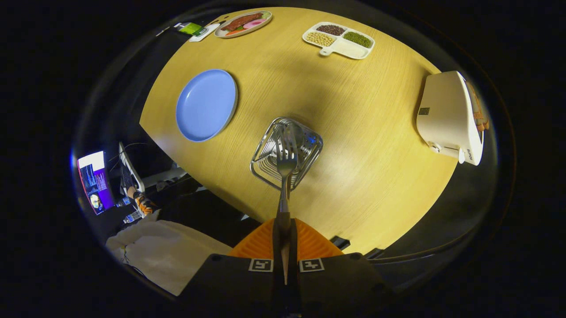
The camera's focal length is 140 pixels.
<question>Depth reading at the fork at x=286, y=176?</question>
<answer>0.158 meters.</answer>
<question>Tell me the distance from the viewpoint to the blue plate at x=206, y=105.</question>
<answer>0.296 meters.</answer>
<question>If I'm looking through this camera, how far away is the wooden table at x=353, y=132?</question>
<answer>0.251 meters.</answer>
